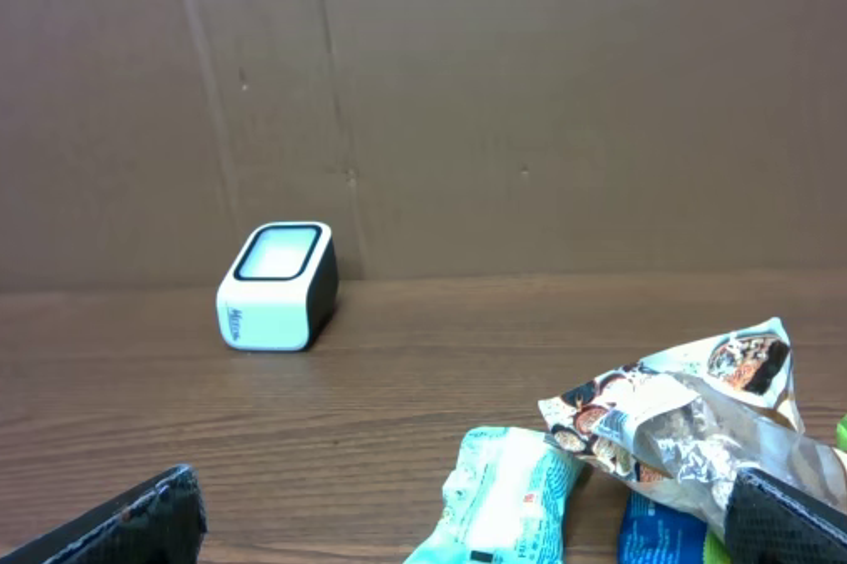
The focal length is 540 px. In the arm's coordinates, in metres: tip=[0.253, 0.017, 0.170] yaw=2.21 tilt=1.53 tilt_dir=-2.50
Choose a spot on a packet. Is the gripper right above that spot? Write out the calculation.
Packet: pixel (490, 553)
Spot straight below the gripper: below the image
Error right in the image ≈ 0.003 m
Error up in the image ≈ 0.105 m
Image right, in the arm's axes = (cos(yaw), sin(yaw)) = (cos(2.21), sin(2.21)) = (-0.597, 0.803)
Image up, in the arm's axes = (-sin(yaw), cos(yaw)) = (-0.803, -0.597)
Move = error right × image right + error up × image up = 0.003 × (-0.597, 0.803) + 0.105 × (-0.803, -0.597) = (-0.086, -0.060) m
Goal = tip + move = (0.253, 0.017) + (-0.086, -0.060) = (0.167, -0.043) m
Distance to move = √((-0.086)² + (-0.060)²) = 0.105 m
Lined up (within 0.02 m)? 0.105 ≥ 0.02, so no
